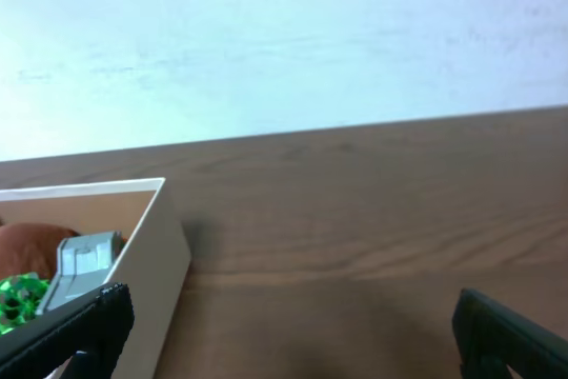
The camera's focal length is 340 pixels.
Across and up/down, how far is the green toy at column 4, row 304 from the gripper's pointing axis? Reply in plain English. Shift 7.9 inches left and 4.1 inches down.
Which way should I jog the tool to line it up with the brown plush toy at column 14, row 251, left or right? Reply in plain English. Hmm, left.
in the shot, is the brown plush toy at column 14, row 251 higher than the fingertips Yes.
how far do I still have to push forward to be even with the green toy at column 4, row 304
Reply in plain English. The green toy at column 4, row 304 is 4.3 inches ahead.
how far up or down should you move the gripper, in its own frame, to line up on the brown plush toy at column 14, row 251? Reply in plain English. Shift 3.6 inches down.
